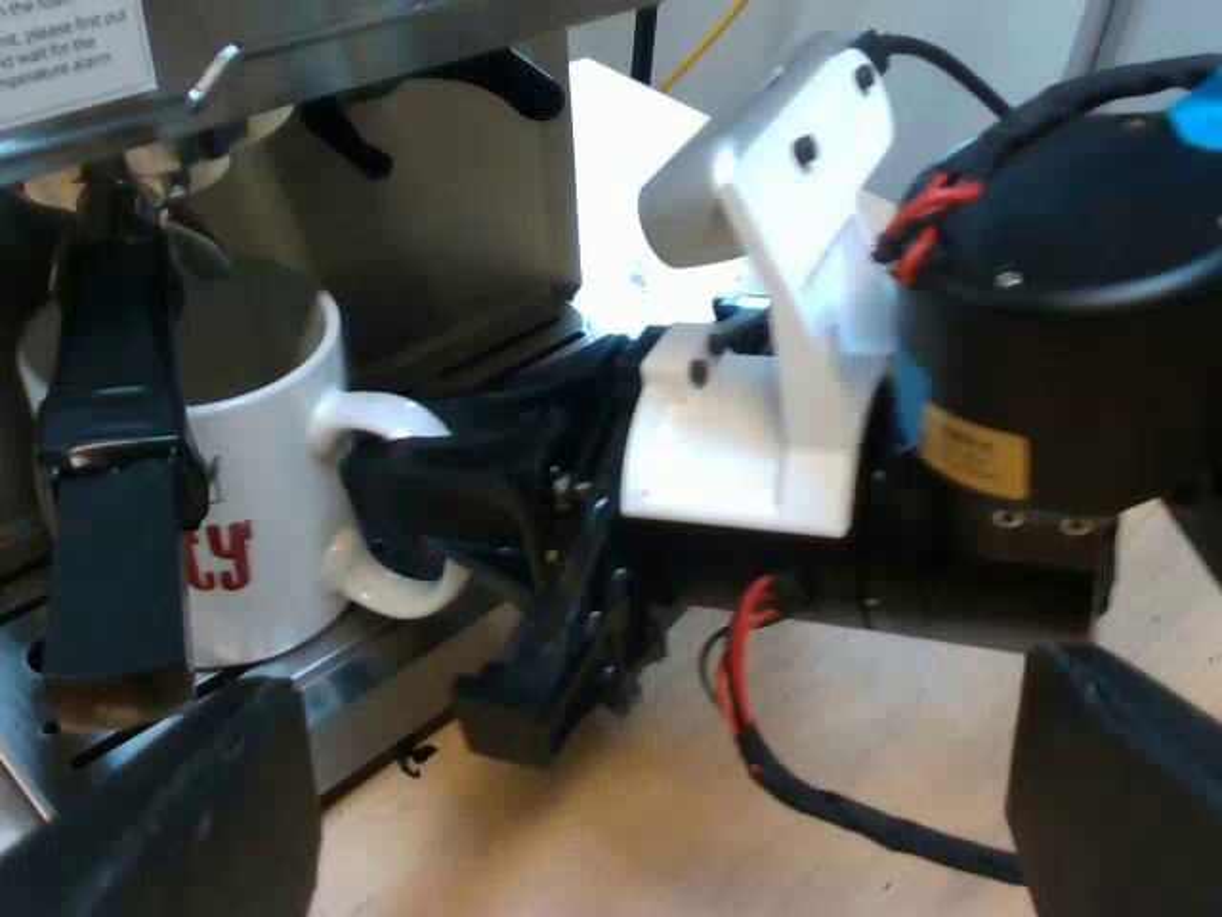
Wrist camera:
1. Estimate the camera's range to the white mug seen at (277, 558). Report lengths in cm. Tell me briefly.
The white mug seen at (277, 558) is at a depth of 32.8 cm.
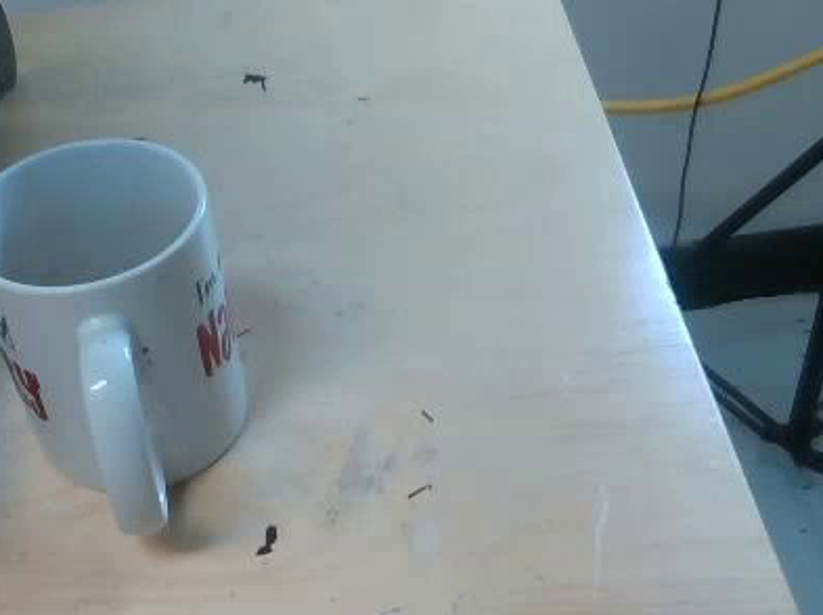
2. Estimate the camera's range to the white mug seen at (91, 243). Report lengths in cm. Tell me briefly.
The white mug seen at (91, 243) is at a depth of 45.8 cm.
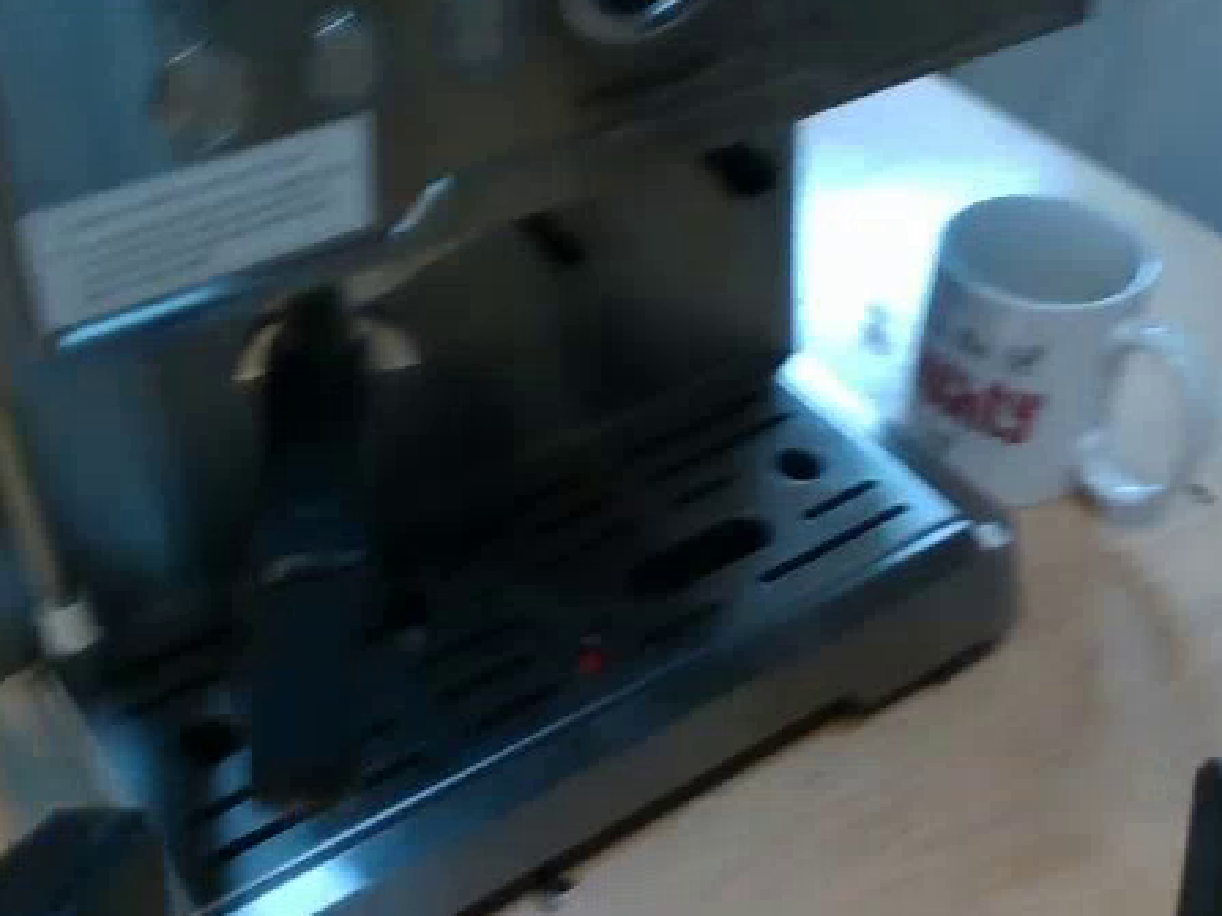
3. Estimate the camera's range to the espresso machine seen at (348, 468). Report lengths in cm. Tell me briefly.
The espresso machine seen at (348, 468) is at a depth of 34.9 cm.
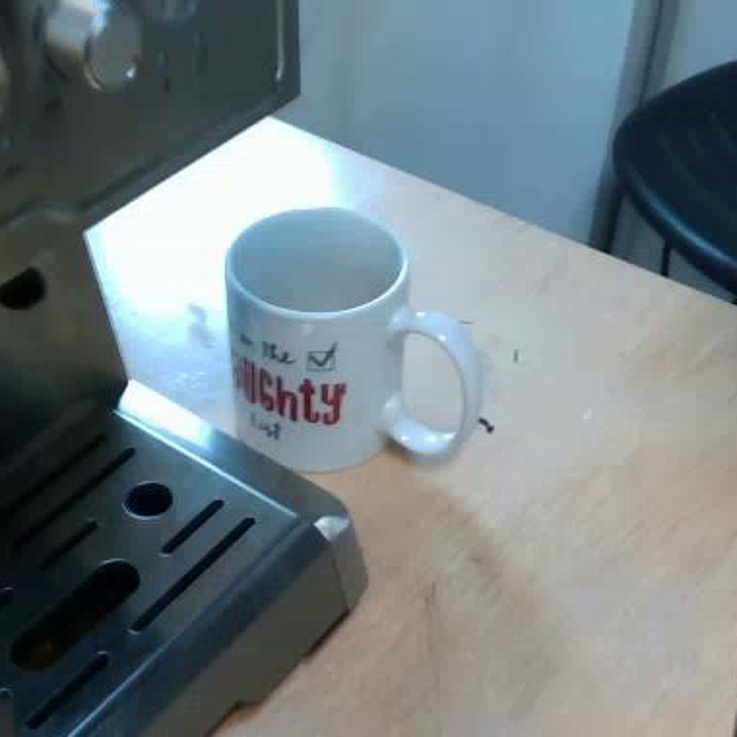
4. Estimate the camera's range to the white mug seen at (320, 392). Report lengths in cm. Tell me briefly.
The white mug seen at (320, 392) is at a depth of 50.5 cm.
